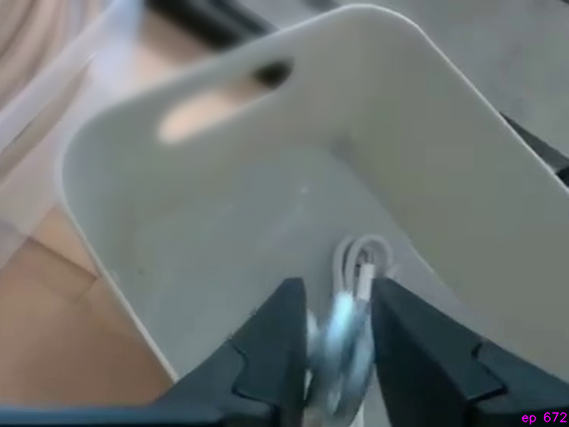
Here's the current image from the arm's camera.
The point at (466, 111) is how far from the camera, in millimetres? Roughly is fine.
186
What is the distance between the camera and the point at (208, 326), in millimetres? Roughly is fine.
194
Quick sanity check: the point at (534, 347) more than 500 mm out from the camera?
no
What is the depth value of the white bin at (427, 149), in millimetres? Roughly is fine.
205
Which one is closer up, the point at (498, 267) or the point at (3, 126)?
point at (3, 126)
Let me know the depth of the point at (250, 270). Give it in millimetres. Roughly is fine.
207
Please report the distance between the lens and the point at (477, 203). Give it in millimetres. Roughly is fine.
203
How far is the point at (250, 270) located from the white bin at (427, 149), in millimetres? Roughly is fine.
90
